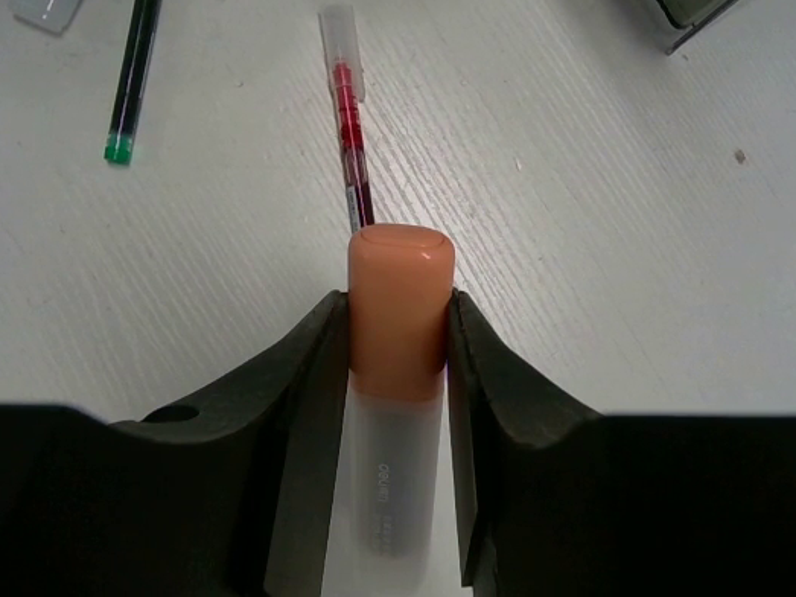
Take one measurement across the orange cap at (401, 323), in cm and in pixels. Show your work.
Real size ≈ 4.1 cm
Opposite edges: (401, 226), (401, 399)
Apparent size = 399 - 226 = 173 px
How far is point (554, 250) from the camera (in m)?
0.272
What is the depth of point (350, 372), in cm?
14.3
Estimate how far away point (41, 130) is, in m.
0.250
